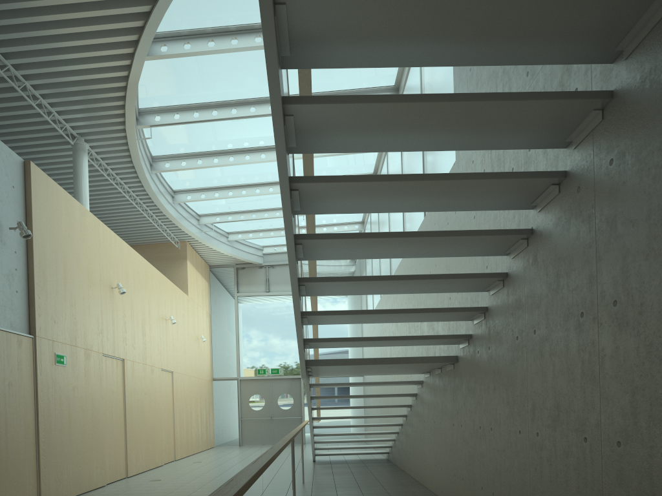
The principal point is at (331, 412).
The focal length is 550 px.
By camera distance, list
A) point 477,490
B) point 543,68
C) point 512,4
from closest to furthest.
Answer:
point 512,4, point 543,68, point 477,490

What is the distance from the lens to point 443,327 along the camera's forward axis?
606 cm

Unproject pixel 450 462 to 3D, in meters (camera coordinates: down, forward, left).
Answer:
(0.54, 5.91, -1.28)

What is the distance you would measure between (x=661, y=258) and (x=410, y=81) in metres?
6.95

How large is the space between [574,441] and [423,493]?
3939 millimetres

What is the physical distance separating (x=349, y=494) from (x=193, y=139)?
702 cm

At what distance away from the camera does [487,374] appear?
177 inches

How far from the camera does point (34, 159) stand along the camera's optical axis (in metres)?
8.89

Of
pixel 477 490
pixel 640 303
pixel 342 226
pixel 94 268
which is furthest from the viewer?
pixel 342 226

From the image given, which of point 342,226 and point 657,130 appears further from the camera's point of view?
point 342,226

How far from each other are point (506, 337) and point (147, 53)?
6133 mm

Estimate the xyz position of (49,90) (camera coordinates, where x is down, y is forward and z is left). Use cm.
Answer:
(-410, 699, 358)

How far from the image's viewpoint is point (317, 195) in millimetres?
3147

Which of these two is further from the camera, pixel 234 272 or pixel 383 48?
pixel 234 272

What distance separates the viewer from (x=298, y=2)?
2.08 m

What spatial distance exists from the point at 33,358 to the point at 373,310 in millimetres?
4334

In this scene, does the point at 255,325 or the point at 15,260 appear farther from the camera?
the point at 255,325

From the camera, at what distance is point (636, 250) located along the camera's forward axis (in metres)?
2.37

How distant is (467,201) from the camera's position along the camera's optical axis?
10.9ft

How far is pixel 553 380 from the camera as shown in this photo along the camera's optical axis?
3.25m

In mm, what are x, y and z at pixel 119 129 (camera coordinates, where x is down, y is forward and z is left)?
(-4260, 8267, 3177)

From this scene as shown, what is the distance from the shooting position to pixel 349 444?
16.5 m

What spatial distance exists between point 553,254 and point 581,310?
19.7 inches
